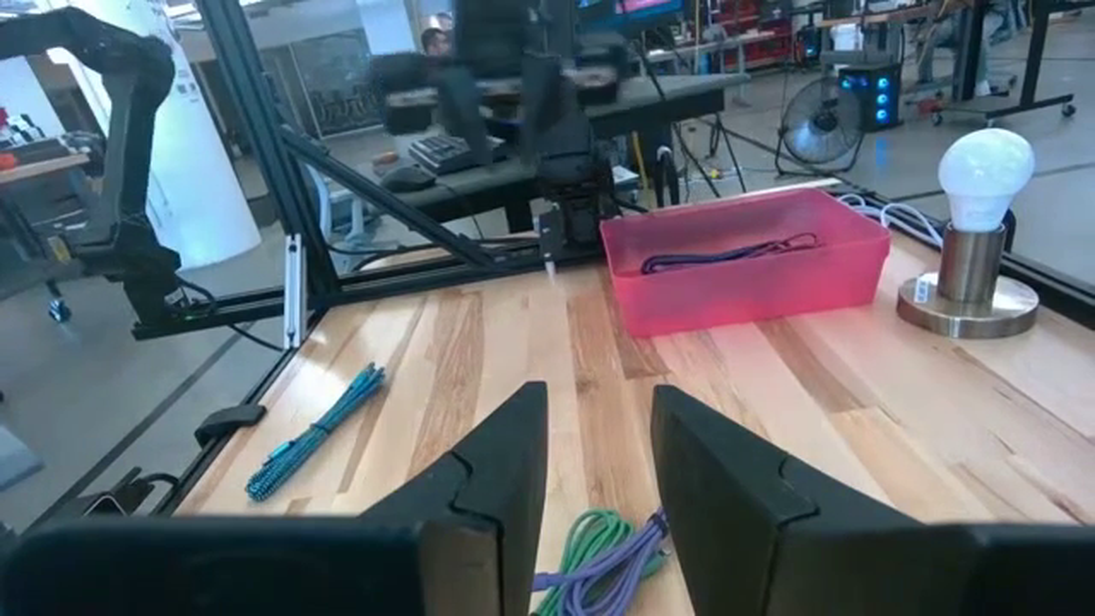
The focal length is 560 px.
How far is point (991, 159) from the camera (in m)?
0.40
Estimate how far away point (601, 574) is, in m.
0.30
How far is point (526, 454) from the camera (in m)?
0.07
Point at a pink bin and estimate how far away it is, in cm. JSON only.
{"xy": [823, 279], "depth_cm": 49.5}
